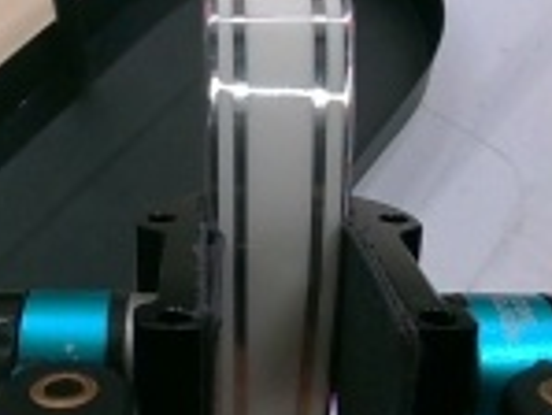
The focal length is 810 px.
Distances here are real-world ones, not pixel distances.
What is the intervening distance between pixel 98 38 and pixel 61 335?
0.33 metres

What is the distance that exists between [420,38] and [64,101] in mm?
177

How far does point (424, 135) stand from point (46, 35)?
0.591 ft

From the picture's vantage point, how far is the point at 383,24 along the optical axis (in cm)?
41.3

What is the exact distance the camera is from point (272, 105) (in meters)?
0.09

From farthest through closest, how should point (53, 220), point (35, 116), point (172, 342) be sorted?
point (35, 116), point (53, 220), point (172, 342)

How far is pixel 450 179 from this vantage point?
1.213ft

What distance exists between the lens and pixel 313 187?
0.300 feet

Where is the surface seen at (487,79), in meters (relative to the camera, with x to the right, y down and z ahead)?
(0.100, -0.061, 0.401)

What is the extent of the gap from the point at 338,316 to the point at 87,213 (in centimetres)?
26.8

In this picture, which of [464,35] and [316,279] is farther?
[464,35]

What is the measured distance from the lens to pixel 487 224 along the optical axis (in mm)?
359

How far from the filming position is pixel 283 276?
0.09 metres

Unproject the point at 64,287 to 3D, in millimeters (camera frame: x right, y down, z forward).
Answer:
(-89, 33, 329)

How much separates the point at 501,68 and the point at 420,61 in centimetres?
4.0

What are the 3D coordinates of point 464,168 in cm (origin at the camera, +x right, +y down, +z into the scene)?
(8.4, -1.7, 37.3)

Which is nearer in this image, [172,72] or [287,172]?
[287,172]

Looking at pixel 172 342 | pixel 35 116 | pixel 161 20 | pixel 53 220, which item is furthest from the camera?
pixel 161 20

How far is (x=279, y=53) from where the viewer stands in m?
0.09

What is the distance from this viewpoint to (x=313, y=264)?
93 mm

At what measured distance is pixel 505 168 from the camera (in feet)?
1.23

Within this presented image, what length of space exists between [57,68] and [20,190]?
2.53 inches

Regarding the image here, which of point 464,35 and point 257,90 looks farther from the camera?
point 464,35
